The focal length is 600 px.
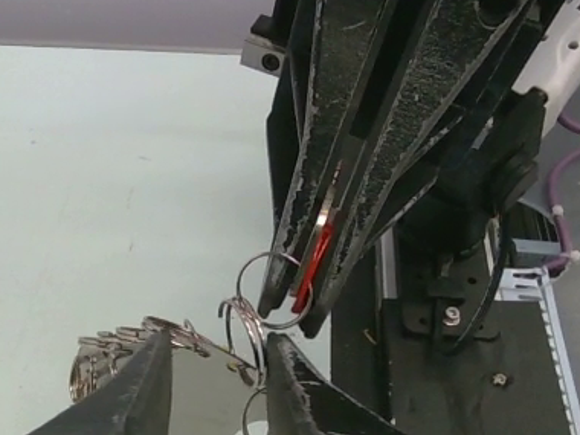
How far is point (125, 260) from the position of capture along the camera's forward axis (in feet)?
1.555

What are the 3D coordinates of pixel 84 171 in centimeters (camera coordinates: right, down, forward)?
(-18.8, -4.2, 53.5)

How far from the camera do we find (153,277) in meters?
0.465

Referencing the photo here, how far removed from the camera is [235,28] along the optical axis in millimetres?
721

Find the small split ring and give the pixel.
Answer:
(264, 275)

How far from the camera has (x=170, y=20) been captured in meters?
0.715

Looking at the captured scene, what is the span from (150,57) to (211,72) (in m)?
0.073

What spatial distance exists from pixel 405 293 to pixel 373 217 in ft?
1.108

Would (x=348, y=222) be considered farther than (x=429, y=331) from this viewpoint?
No

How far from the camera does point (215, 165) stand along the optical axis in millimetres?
551

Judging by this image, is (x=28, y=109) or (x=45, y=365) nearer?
(x=45, y=365)

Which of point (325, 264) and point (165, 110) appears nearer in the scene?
point (325, 264)

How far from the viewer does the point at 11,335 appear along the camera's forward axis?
42.1 cm

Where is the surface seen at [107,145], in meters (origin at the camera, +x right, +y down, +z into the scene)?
(-0.173, -0.068, 0.559)

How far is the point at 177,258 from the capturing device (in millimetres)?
479

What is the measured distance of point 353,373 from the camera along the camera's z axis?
0.432 m

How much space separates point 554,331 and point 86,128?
17.54 inches

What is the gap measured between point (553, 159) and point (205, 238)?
330 mm
